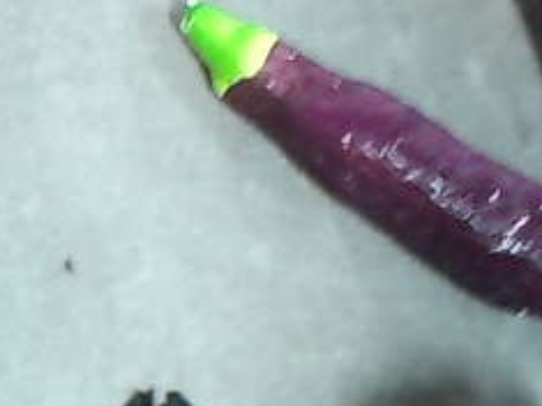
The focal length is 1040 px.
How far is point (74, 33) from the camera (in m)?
0.326
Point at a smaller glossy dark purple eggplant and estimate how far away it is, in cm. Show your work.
Pixel: (485, 224)
Endpoints: (363, 212), (421, 113)
Size in the image = sqrt((421 - 363)^2 + (212 - 113)^2) = 115 px
True size: about 3.6 cm
Distance from the camera = focal length * true size / size in the image = 1040 * 3.6 / 115 = 32.6 cm
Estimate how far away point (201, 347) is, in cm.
31.3
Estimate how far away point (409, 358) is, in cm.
34.3
